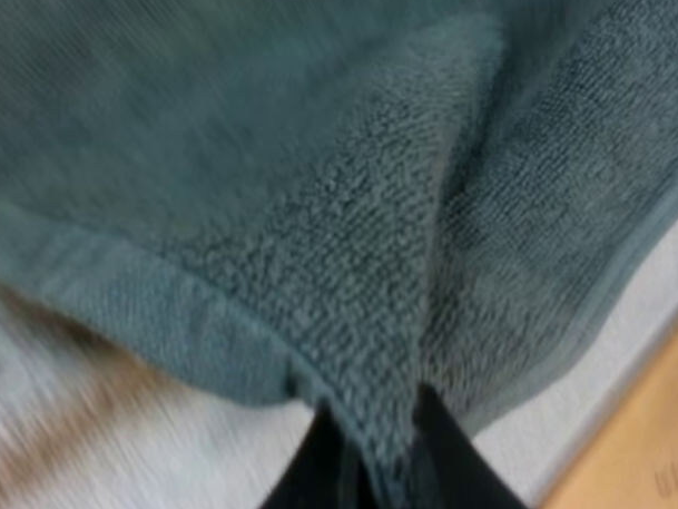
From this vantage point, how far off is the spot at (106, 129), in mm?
137 millimetres.
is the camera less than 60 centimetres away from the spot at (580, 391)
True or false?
True.
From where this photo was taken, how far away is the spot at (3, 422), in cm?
17 centimetres.
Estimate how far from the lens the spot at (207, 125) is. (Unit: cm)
15 centimetres.
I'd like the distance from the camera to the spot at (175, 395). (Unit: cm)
19 centimetres.
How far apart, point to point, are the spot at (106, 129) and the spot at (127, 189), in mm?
14 millimetres.
